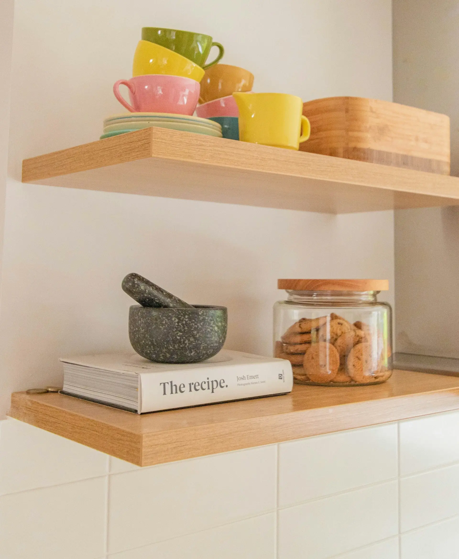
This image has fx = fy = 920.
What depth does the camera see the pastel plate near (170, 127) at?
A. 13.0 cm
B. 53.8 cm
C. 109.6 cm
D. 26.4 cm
C
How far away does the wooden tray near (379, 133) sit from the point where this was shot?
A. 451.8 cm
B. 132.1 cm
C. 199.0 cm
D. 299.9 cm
B
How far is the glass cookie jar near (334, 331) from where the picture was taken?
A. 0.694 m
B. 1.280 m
B
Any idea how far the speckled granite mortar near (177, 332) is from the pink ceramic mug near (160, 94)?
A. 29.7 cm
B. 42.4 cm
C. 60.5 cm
A
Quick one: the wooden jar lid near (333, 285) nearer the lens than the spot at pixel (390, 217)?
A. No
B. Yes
B
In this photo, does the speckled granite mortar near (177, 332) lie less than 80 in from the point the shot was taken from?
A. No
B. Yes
B
